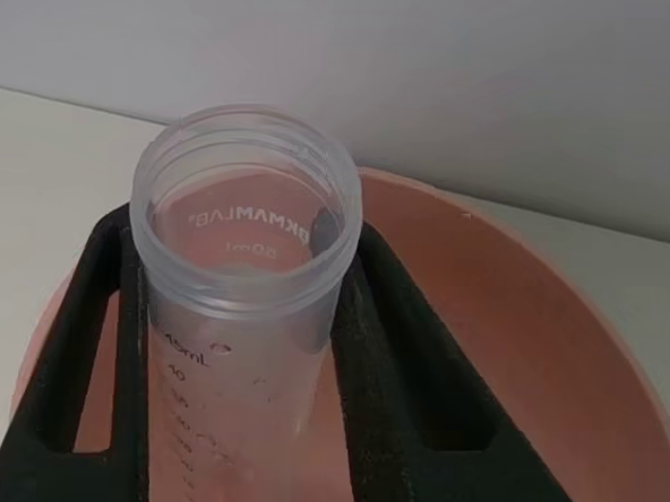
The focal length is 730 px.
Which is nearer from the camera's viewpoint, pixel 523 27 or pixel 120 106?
pixel 523 27

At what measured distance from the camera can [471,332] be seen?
0.220 m

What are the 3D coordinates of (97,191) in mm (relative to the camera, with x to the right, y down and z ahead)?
(-87, -22, 260)

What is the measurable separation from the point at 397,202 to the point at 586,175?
12.1 centimetres

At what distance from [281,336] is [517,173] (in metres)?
0.207

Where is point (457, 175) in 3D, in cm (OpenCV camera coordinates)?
(4.6, -2.9, 30.2)

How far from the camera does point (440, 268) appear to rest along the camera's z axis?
21.4 centimetres

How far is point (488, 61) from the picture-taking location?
253mm

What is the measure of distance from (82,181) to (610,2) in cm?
17.9

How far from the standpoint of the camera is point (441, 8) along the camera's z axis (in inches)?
9.25

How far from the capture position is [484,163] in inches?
11.62

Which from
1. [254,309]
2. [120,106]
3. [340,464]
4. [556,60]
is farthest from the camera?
[120,106]

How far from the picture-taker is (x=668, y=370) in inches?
11.48

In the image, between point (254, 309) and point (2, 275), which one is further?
point (2, 275)

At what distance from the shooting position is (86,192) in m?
0.258

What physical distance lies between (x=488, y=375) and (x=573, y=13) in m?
0.110

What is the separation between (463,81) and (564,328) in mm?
98

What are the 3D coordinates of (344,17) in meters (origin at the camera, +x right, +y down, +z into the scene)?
(0.002, -0.074, 0.238)

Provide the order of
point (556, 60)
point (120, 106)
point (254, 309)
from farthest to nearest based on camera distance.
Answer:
point (120, 106), point (556, 60), point (254, 309)

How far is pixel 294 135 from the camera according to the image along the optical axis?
4.56 inches

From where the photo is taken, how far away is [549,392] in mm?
207

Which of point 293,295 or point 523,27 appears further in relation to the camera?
point 523,27

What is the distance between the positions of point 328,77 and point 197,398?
16.3 cm
